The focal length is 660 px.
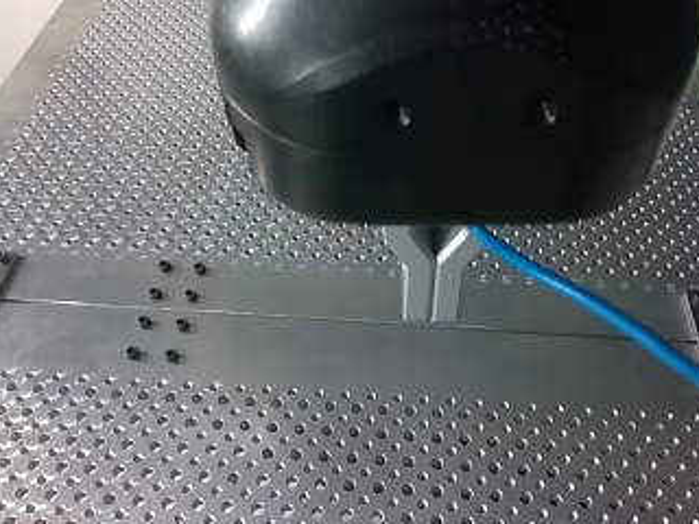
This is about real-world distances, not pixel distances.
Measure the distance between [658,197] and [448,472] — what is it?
35.7 centimetres

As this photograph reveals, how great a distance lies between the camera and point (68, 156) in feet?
2.26

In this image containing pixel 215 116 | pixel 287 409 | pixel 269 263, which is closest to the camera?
pixel 287 409

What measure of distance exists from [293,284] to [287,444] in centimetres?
14.8

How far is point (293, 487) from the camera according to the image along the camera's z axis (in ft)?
1.48

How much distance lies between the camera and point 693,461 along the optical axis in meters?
0.46

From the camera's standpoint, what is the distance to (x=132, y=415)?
19.34 inches

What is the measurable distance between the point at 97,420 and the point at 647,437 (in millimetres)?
399

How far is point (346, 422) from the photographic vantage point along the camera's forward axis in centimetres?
48.2

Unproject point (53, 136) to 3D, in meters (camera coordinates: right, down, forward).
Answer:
(-0.306, -0.130, 0.710)

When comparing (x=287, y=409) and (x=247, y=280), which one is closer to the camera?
(x=287, y=409)

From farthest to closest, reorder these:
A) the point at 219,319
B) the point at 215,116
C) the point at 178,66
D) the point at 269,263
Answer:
1. the point at 178,66
2. the point at 215,116
3. the point at 269,263
4. the point at 219,319

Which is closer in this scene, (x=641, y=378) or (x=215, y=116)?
(x=641, y=378)

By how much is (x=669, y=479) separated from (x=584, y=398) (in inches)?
3.09

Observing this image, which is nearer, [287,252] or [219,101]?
[287,252]

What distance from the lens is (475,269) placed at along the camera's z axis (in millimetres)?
579

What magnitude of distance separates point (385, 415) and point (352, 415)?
0.02 metres

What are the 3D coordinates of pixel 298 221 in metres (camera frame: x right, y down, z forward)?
(-0.048, -0.038, 0.623)

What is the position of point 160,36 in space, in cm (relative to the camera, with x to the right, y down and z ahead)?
(-23.0, -27.6, 83.5)

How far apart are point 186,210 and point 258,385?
209 mm

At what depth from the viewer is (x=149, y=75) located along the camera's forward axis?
0.78m

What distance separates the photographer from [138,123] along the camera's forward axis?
72.1 centimetres

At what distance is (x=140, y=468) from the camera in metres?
0.46
